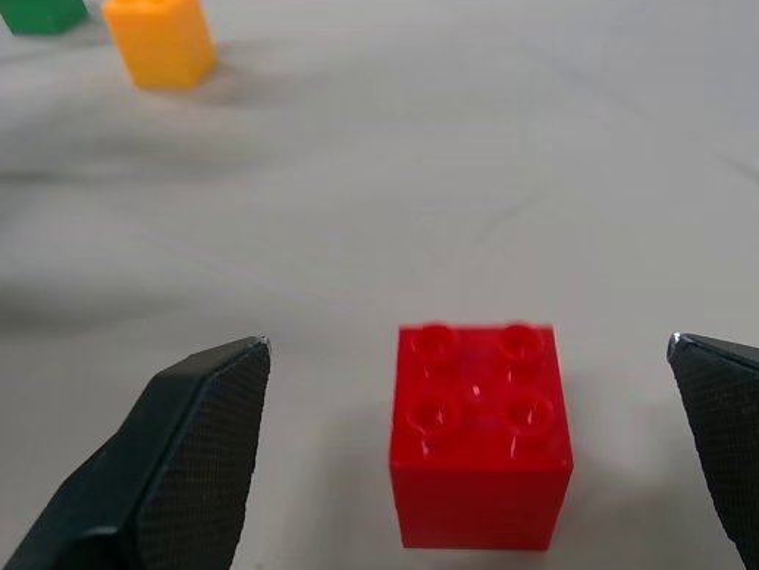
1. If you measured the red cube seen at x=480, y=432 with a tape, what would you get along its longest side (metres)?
around 0.045 metres
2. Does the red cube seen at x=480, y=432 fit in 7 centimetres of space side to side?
yes
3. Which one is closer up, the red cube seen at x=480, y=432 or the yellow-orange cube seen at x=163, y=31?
the red cube
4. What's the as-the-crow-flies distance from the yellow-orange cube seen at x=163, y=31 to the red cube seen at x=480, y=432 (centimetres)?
around 23.1 centimetres
